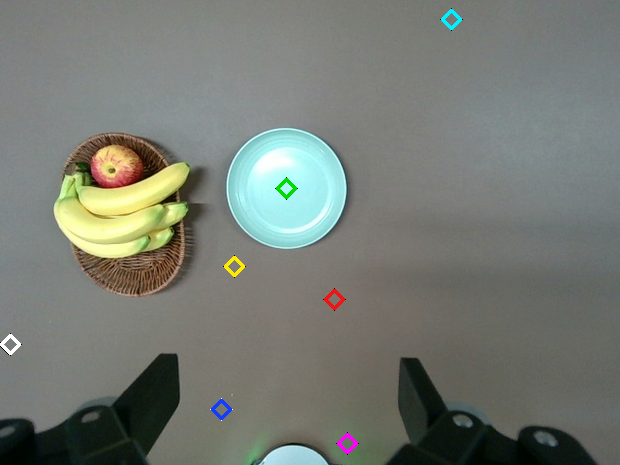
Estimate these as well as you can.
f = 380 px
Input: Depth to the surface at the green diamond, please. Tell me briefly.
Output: 63.8 centimetres or so.
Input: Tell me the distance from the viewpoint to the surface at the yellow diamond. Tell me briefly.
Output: Looks like 67.3 centimetres.
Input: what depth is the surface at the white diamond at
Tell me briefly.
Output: That's 72.0 centimetres.
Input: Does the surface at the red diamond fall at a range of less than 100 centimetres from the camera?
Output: yep
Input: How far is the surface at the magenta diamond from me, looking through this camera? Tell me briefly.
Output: Approximately 72.7 centimetres.
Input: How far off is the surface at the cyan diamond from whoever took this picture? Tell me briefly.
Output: 58.4 centimetres or so.
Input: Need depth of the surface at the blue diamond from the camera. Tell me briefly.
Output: That's 72.6 centimetres.
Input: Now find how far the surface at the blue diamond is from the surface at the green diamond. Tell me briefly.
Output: Somewhere around 44.7 centimetres.
